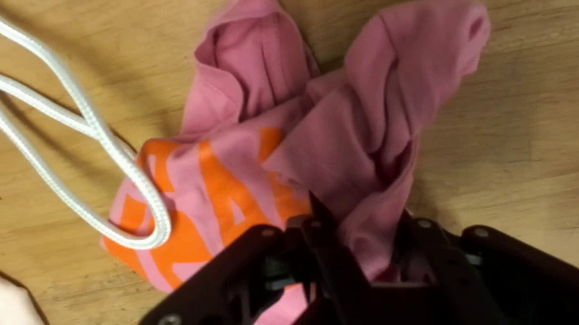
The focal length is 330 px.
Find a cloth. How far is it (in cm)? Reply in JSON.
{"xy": [292, 131], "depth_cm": 14.0}
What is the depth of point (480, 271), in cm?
11.7
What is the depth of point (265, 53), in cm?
14.5
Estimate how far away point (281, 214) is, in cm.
15.4
